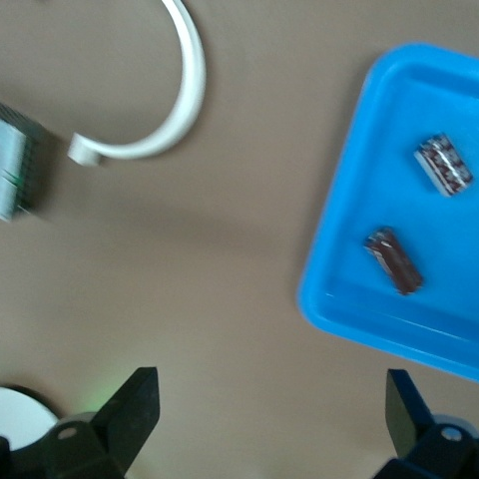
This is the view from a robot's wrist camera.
For horizontal centring in the image, the white curved bracket has to move to the right.
Gripper direction (vertical, image) to get away from the white curved bracket: down.
